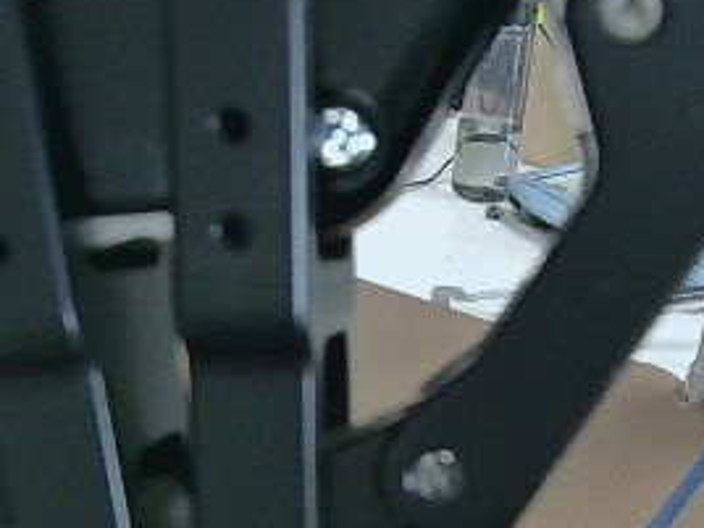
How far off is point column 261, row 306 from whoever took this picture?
11.2 centimeters.
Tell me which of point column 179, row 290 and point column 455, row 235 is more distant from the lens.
Point column 455, row 235.
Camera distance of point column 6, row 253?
11.6 centimeters.
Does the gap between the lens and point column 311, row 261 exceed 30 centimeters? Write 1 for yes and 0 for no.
0
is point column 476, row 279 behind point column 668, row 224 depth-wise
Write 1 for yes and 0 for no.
1
